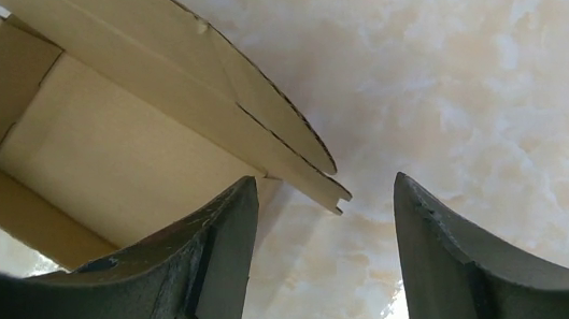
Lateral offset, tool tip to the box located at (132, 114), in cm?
Left by 13.1 centimeters.

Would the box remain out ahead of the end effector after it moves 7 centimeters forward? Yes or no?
Yes.

